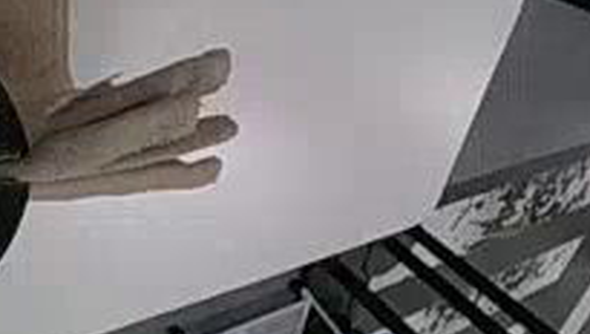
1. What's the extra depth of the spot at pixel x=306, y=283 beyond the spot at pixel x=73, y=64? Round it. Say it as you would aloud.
one hundred ninety-six centimetres
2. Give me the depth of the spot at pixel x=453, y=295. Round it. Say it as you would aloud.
two hundred thirty-six centimetres
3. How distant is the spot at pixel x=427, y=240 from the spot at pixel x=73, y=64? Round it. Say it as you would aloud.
one hundred eighty-six centimetres
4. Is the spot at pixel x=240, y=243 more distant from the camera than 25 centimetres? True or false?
true
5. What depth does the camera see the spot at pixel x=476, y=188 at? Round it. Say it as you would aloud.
two hundred ninety centimetres
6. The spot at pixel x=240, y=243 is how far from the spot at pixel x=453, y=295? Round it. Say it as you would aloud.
one hundred ninety-three centimetres
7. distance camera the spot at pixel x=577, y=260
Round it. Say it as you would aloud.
four hundred sixty centimetres
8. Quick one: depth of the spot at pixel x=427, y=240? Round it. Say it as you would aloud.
two hundred twelve centimetres
